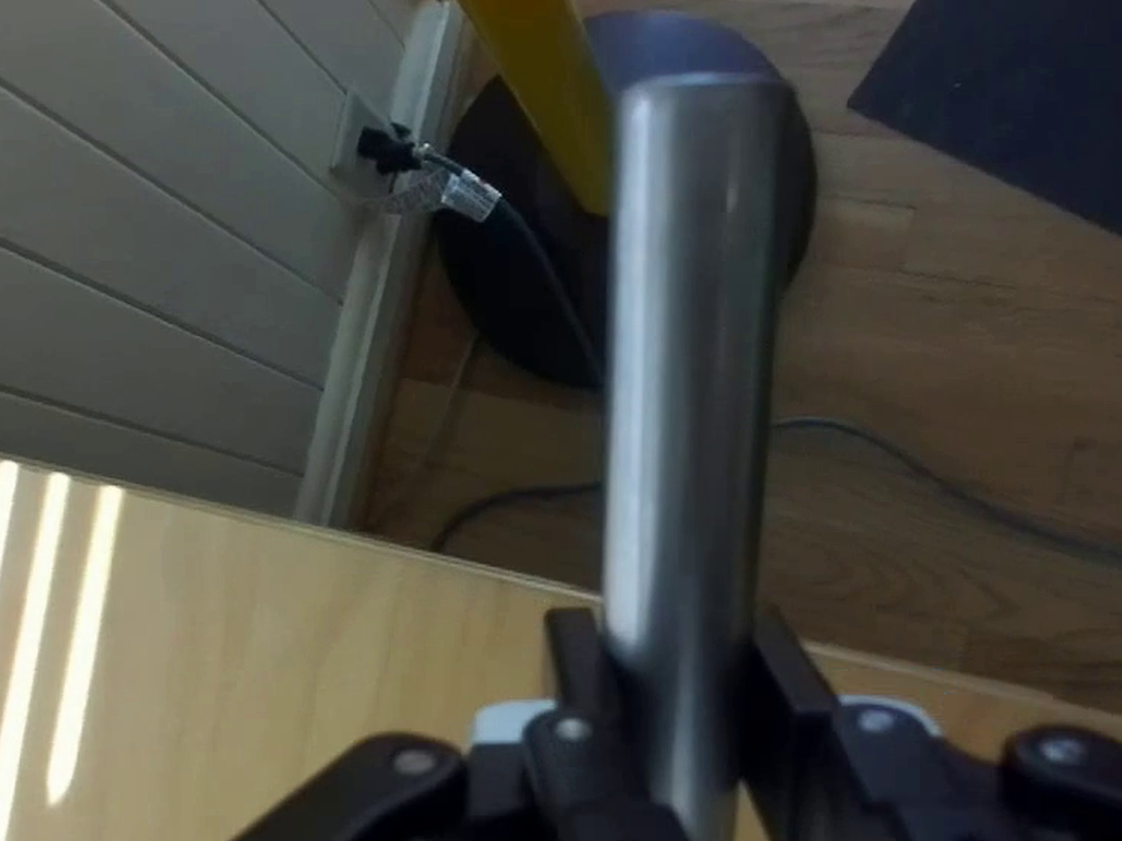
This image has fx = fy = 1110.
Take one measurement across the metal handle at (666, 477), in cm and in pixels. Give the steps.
Actual size ≈ 2.0 cm
Opposite edges: (607, 474), (763, 483)
Apparent size = √((763 - 607)² + (483 - 474)²) = 156 px
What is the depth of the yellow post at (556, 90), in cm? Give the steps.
Actual size ≈ 5.5 cm
Opposite edges: (524, 109), (595, 69)
Apparent size = √((595 - 524)² + (109 - 69)²) = 81 px
Depth = focal length × actual size / apparent size = 1110 × 5.5 / 81 = 75.4 cm
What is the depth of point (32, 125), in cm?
65.0
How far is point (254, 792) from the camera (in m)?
0.29
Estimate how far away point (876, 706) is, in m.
0.13
